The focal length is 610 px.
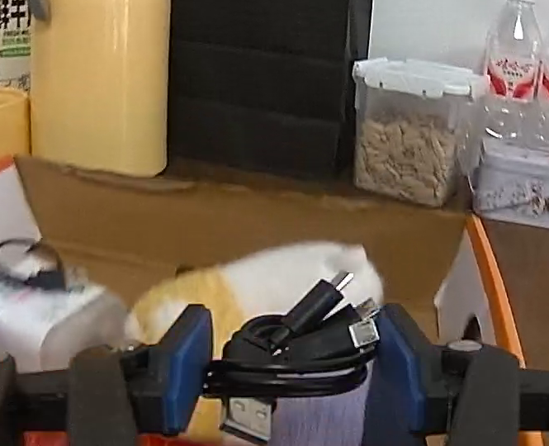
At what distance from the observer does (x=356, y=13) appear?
582mm

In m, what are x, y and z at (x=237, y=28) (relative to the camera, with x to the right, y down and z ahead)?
(-0.039, -0.201, 0.616)

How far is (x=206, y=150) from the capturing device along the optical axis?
66.1 cm

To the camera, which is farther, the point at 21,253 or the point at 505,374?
the point at 21,253

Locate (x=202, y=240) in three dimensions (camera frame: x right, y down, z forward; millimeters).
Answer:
(-49, 12, 415)

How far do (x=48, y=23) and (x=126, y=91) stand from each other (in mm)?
98

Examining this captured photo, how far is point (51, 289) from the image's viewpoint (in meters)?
0.30

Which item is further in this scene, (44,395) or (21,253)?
(21,253)

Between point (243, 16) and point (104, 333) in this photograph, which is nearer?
point (104, 333)

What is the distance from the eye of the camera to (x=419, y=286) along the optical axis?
39.8cm

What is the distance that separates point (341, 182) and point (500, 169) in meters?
0.17

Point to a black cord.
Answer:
(37, 278)

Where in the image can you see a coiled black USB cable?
(294, 356)

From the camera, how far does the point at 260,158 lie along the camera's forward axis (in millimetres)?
644

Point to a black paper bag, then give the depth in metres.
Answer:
(265, 15), 0.599 metres

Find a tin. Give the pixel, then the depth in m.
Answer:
(529, 197), 0.549 m

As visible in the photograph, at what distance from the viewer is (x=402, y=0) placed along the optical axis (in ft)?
2.13

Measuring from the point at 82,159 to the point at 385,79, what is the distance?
11.62 inches

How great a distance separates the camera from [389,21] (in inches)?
26.11

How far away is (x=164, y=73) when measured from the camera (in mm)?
583

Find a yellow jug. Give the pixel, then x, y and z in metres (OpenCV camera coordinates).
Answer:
[102, 39], at (-0.155, -0.162, 0.518)

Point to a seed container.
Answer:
(411,136)

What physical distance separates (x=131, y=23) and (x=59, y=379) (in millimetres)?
483
